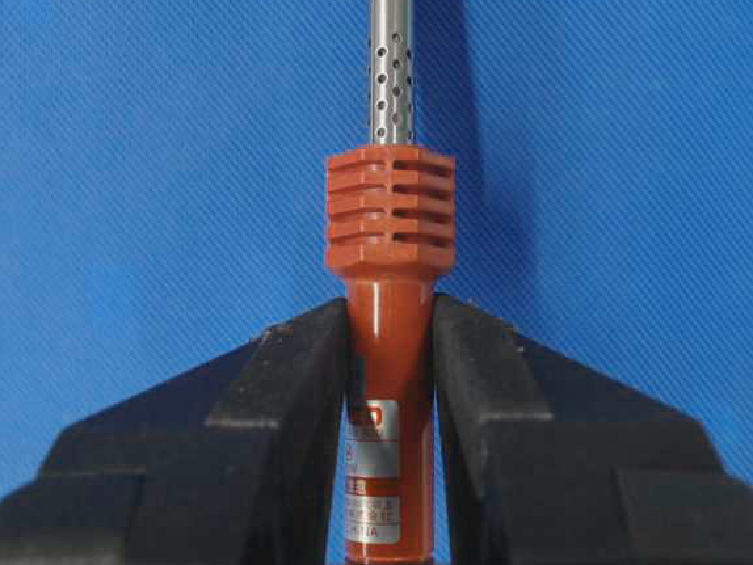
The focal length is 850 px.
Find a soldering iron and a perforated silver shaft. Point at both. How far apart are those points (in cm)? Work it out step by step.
Soldering iron: pixel (387, 341), depth ≈ 15.3 cm
Perforated silver shaft: pixel (391, 53), depth ≈ 15.8 cm
Gap in the image plane ≈ 5.3 cm
Depth gap = 15.8 − 15.3 = 0.5 cm
Distance = √(gap in the image plane² + depth gap²) = √(5.3² + 0.5²) = 5.3 cm
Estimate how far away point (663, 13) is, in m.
0.173
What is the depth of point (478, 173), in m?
0.177
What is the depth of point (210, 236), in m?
0.182
